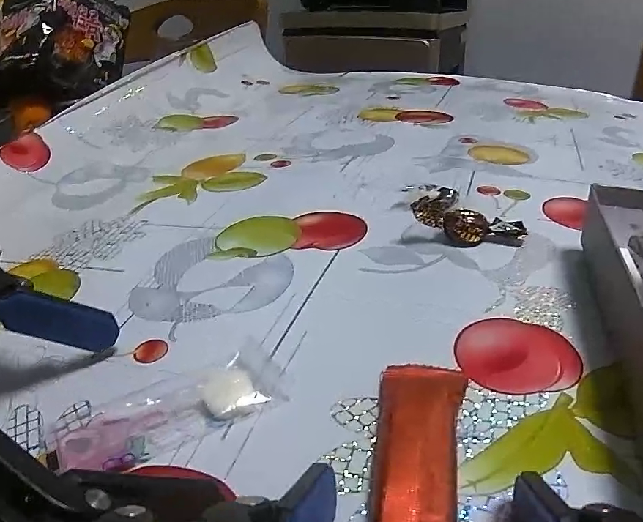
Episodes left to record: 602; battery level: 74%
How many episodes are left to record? There are 602 episodes left to record.
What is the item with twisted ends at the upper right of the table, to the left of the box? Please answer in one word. Candy
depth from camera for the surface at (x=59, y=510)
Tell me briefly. Approximately 0.108 meters.
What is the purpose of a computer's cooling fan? A cooling fan moves air through the computer to prevent its components from overheating.
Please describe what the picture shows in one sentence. The picture shows a table with a fruit-patterned covering, on which lie several wrapped items and a grey box, with parts of a dark gripper visible at the edges.
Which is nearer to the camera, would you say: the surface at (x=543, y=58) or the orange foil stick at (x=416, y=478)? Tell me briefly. Should be the orange foil stick at (x=416, y=478).
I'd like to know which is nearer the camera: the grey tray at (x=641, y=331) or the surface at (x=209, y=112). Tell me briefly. The grey tray at (x=641, y=331) sits closer.
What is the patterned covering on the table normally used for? Protecting and decorating a table
